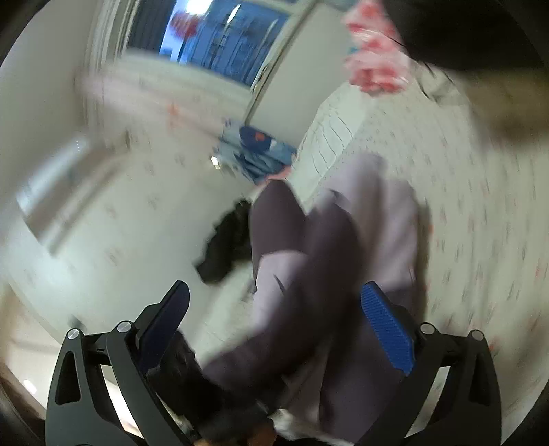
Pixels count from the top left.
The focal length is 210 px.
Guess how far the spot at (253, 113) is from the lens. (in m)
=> 1.247 m
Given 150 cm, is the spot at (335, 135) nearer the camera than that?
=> yes
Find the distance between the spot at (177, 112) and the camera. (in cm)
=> 133.7 cm
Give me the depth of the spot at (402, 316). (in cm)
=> 7.3 cm
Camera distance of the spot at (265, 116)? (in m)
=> 1.240 m
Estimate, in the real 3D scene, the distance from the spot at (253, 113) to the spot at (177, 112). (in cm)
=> 62.6 cm
